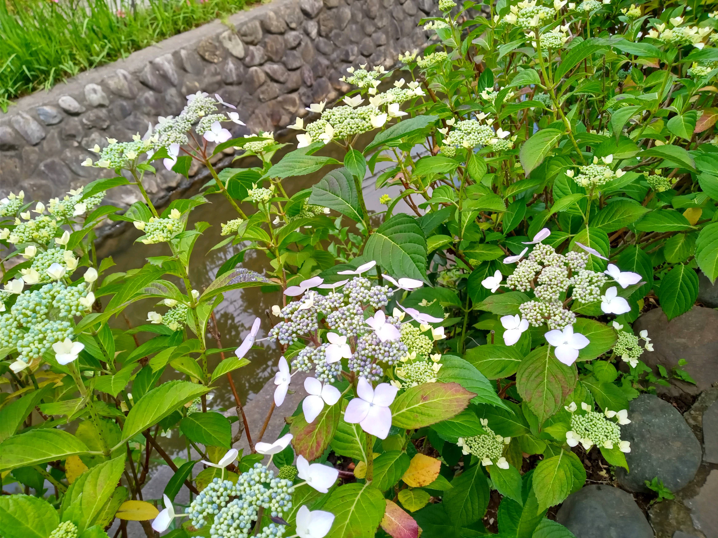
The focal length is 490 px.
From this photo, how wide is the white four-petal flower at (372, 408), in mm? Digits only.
40

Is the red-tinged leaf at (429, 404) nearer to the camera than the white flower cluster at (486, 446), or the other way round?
red-tinged leaf

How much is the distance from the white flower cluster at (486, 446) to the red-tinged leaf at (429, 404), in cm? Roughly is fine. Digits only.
22

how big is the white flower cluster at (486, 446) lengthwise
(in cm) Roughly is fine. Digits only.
7

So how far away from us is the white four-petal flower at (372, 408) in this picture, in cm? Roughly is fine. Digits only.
46

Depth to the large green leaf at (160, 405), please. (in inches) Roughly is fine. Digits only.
21

